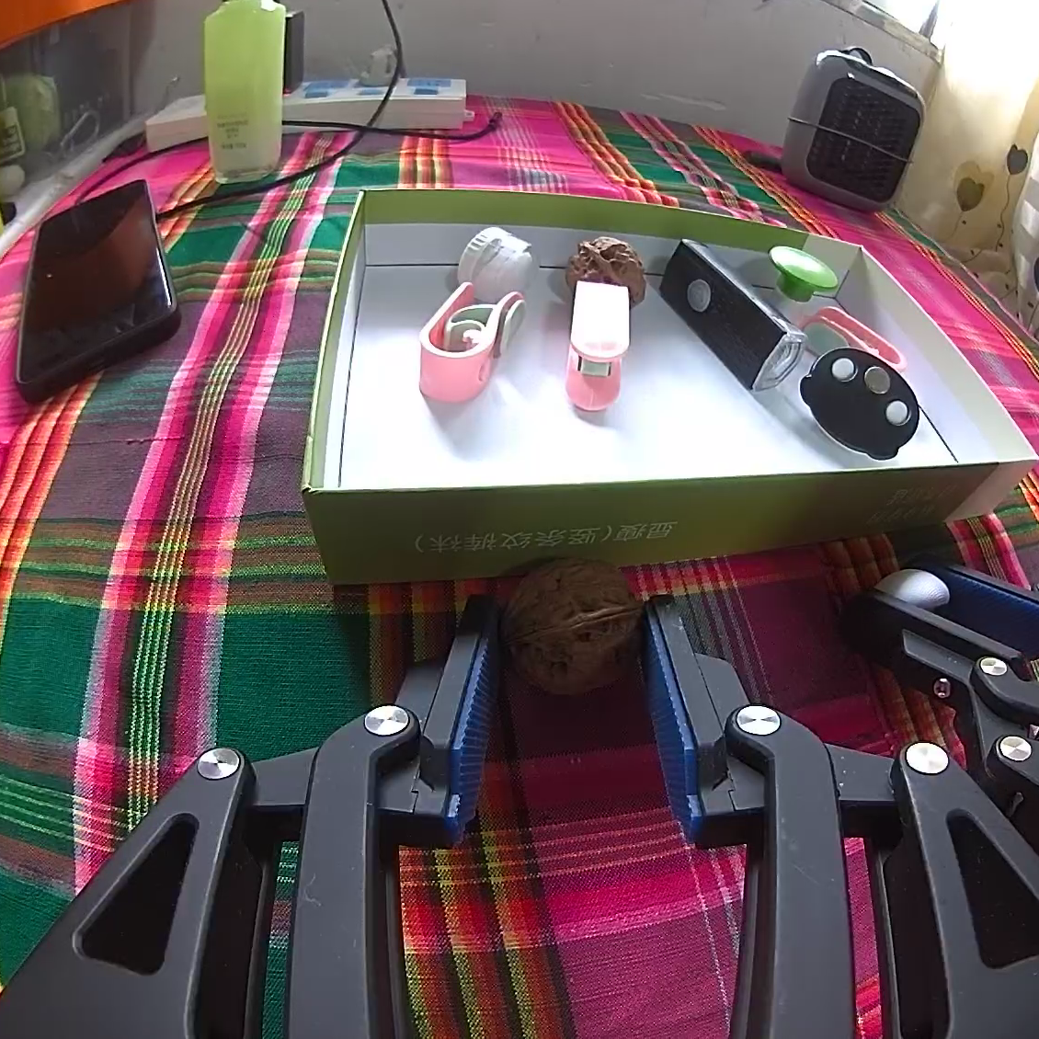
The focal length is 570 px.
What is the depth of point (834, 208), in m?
0.41
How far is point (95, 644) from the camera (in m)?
0.10
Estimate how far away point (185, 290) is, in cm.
18.8
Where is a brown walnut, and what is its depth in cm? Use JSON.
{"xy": [570, 626], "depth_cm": 10.7}
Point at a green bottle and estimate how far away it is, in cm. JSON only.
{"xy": [244, 65], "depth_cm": 21.1}
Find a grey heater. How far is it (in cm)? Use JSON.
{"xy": [850, 125], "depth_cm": 36.0}
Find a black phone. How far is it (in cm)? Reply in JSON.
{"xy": [97, 286], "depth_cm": 16.6}
